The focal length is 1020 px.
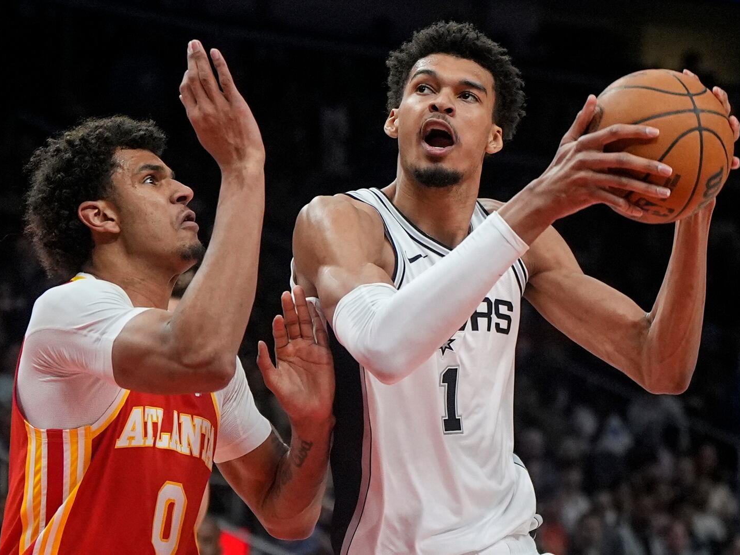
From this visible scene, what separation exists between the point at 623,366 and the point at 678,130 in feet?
3.95

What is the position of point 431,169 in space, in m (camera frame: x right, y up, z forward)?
(0.21, 0.38, 3.53)

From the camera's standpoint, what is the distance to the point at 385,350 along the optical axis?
2.62 meters

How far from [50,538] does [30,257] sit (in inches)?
286

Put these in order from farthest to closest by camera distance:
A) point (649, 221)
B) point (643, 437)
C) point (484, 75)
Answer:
1. point (643, 437)
2. point (484, 75)
3. point (649, 221)

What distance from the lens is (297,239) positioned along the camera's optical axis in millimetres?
3407

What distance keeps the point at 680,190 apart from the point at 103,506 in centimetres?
181

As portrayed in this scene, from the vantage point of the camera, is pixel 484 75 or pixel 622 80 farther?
pixel 484 75

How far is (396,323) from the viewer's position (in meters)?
2.61

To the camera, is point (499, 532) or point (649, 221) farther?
point (499, 532)

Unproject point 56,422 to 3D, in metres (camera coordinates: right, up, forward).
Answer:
(-0.90, -0.41, 2.93)

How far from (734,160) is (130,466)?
6.43 ft

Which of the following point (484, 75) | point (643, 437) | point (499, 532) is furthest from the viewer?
point (643, 437)

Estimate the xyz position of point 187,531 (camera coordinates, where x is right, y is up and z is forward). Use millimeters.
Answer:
(-553, -771, 3096)

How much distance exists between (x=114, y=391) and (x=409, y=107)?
1.42m

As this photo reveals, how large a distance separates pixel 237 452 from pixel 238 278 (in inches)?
41.8

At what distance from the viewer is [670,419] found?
35.1ft

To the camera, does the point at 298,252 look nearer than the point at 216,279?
No

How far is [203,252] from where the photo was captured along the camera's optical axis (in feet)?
10.6

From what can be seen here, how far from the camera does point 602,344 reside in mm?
3611

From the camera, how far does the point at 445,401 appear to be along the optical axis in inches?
127

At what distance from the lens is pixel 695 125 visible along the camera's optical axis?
267 cm

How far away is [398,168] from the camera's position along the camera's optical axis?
12.1 ft
